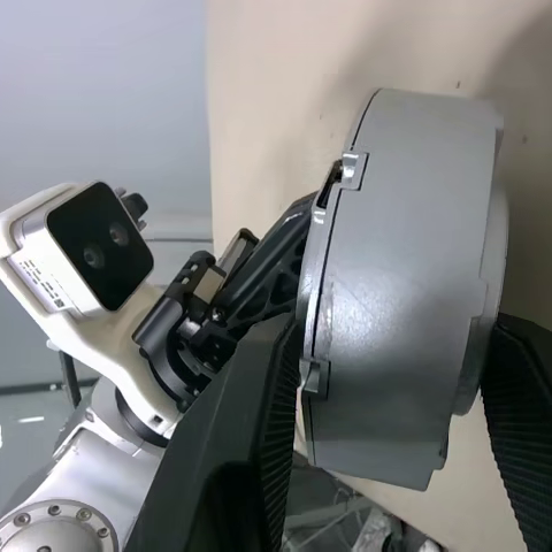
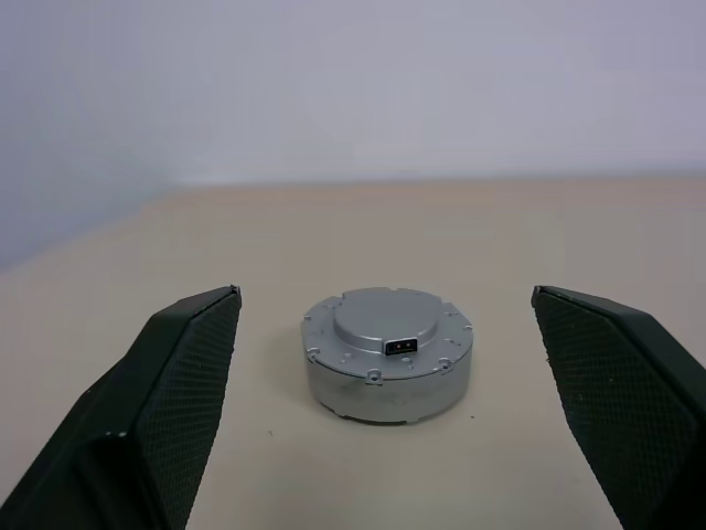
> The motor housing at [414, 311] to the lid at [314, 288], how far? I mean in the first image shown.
Best guess: 1.8 centimeters.
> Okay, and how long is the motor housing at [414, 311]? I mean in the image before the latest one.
Roughly 8.4 centimeters at its longest.
